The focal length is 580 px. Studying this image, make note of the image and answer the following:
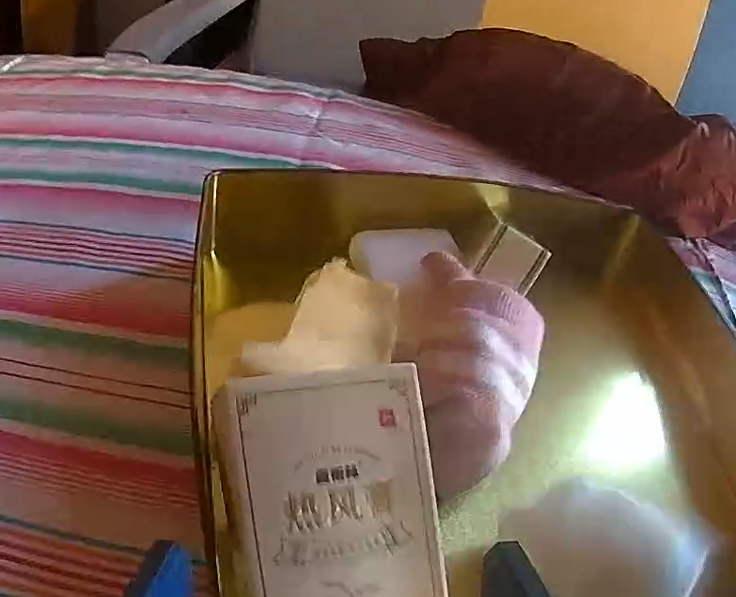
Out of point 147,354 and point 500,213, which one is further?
point 500,213

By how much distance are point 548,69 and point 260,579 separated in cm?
47.0

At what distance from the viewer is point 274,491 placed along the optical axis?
0.446ft

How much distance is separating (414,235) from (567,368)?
11.0 centimetres

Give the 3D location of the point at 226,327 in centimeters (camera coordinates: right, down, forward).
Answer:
(-6.8, 1.3, 27.2)

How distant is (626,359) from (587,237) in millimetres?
85

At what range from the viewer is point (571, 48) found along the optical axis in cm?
50.7

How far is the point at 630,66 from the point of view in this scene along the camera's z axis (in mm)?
882

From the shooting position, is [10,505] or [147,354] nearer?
[10,505]

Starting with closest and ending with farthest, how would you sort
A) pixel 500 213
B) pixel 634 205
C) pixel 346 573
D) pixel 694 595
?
1. pixel 346 573
2. pixel 694 595
3. pixel 500 213
4. pixel 634 205

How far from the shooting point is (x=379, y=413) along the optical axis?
0.15 metres

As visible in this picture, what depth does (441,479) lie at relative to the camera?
214 mm

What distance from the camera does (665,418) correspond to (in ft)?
0.95

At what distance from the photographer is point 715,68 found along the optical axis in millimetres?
857

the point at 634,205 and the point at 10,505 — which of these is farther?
the point at 634,205

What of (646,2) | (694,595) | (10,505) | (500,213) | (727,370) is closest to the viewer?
(10,505)

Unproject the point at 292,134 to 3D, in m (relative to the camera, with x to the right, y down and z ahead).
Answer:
(-0.055, -0.125, 0.424)

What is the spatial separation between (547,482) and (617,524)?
40 millimetres

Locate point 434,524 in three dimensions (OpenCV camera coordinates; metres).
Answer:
(0.018, 0.059, 0.144)

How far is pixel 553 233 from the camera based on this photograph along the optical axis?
352 millimetres

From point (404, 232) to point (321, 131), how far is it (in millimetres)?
162

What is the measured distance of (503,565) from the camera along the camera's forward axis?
99mm

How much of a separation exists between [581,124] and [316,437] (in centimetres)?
38.5
